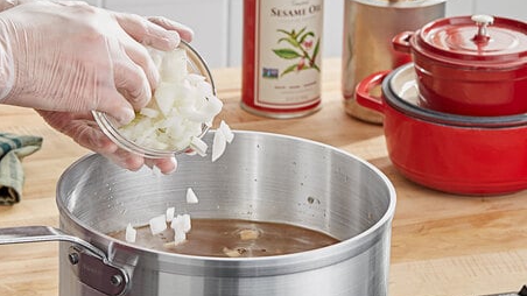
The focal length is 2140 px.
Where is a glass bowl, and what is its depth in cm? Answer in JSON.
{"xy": [152, 150], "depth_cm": 174.5}
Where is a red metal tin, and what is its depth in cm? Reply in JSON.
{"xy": [283, 14], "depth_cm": 228.6}
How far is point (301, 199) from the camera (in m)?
1.801
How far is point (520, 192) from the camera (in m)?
2.211
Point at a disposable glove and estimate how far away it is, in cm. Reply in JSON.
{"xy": [63, 57], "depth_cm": 175.7}
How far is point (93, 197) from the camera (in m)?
1.754
